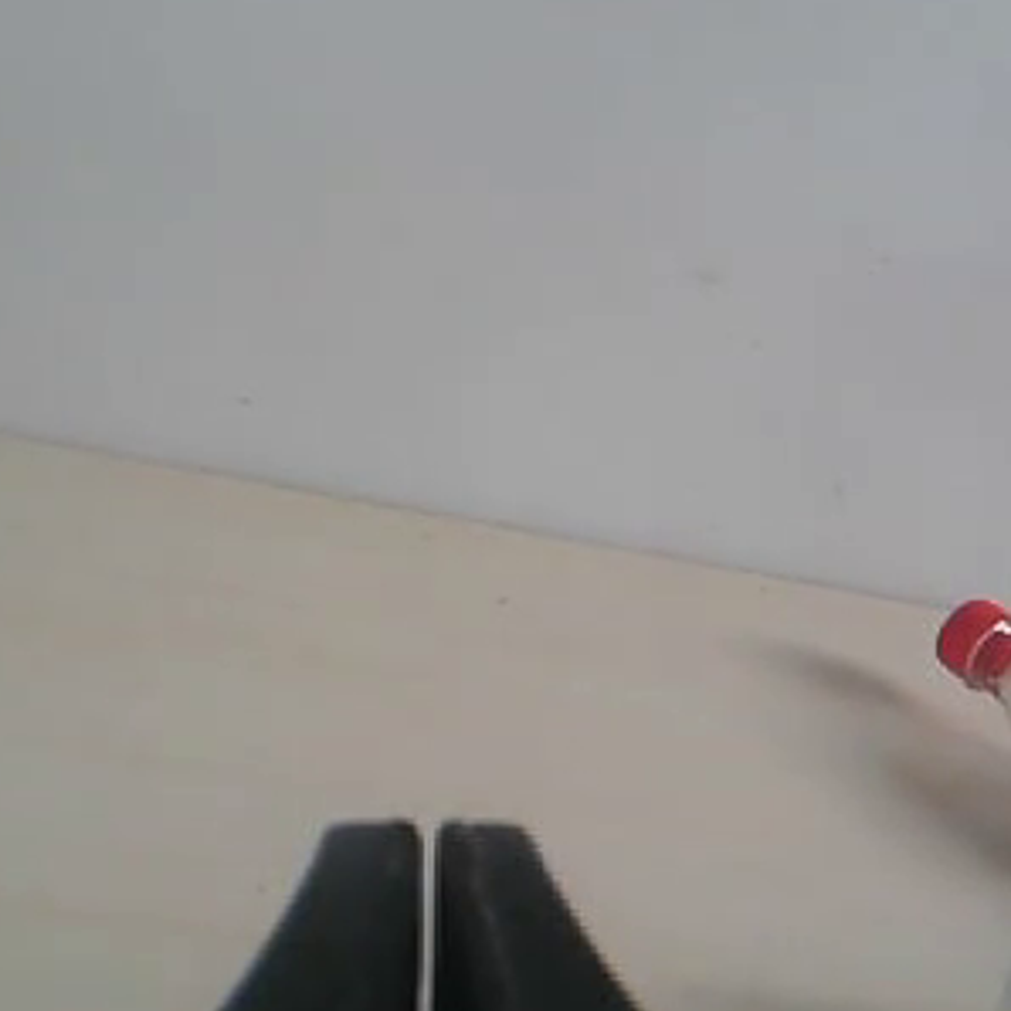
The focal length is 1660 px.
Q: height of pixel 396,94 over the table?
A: 17.2 centimetres
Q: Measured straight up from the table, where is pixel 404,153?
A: 15.0 centimetres
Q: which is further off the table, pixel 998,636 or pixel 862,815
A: pixel 998,636
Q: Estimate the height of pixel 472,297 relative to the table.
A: 9.9 centimetres
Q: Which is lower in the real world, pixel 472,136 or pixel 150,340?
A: pixel 150,340
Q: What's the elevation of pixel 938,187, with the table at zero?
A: 17.7 centimetres
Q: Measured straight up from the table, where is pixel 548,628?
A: 0.0 centimetres
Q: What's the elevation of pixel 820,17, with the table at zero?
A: 22.9 centimetres
